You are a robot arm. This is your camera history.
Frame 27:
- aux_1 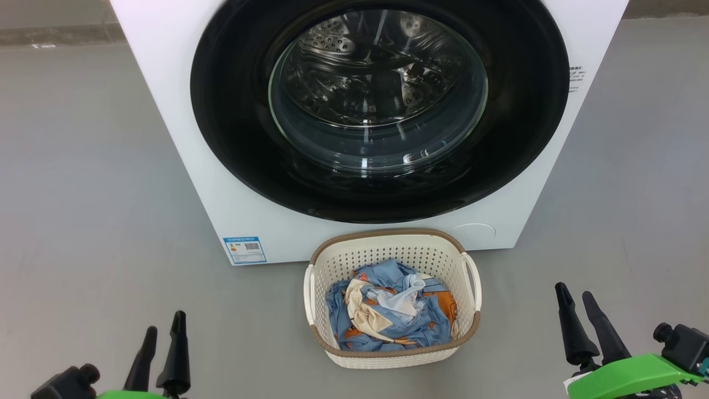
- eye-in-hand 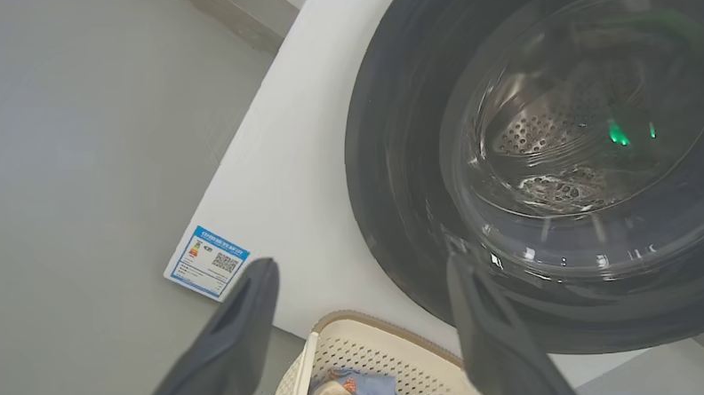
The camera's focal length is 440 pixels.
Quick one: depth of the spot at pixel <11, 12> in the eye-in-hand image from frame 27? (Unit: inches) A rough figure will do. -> approximately 29 inches
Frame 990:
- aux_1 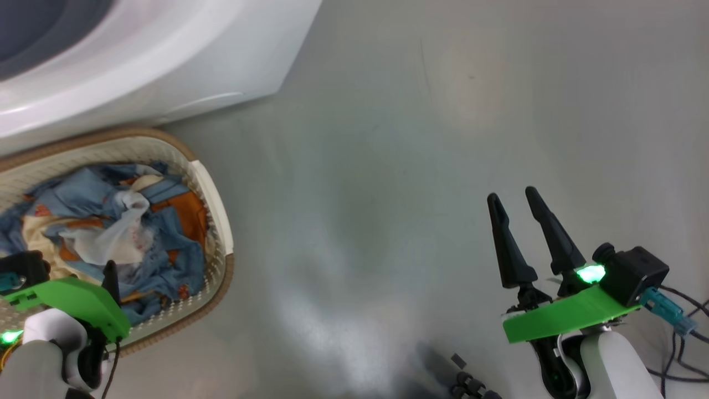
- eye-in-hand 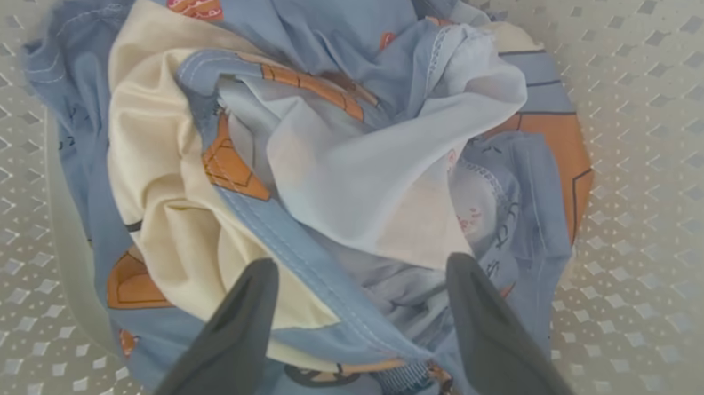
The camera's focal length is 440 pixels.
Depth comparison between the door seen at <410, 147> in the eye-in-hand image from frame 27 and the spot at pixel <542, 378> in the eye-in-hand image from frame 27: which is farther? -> the door seen at <410, 147> in the eye-in-hand image from frame 27
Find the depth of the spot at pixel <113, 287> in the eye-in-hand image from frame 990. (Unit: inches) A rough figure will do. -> approximately 6 inches
